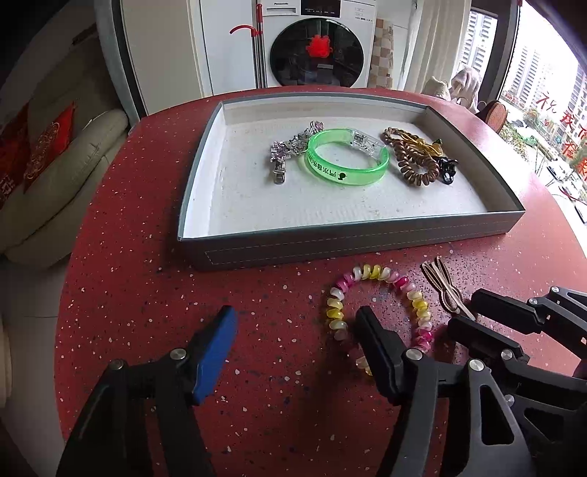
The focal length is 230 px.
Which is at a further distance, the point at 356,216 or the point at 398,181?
the point at 398,181

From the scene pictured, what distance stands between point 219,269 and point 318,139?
5.94 inches

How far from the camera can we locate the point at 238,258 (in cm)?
12.8

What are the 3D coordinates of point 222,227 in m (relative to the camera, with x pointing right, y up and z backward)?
(-0.053, 0.017, -0.157)

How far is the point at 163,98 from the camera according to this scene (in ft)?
2.087

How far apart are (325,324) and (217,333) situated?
0.061 m

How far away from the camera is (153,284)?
0.445ft

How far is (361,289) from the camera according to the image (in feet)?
0.436

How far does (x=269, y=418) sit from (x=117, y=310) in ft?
0.421

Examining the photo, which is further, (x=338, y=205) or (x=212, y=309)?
(x=338, y=205)

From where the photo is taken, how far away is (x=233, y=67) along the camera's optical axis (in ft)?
2.735

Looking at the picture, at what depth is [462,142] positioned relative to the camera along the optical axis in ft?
0.653

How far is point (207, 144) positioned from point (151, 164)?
0.100m

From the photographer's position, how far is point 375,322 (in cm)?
9.6

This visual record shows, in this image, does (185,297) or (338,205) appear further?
(338,205)

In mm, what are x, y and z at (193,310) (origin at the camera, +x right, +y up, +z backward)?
(-63, -37, -127)

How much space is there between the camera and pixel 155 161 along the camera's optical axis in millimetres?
217

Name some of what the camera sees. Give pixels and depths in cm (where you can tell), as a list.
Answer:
- round red table (147, 294): 13.2 cm
- silver clip (286, 154): 18.9 cm
- beige rabbit-shaped hair clip (442, 286): 13.1 cm
- brown coil tie (415, 161)
- beige sofa (55, 176)
- green bangle (345, 161)
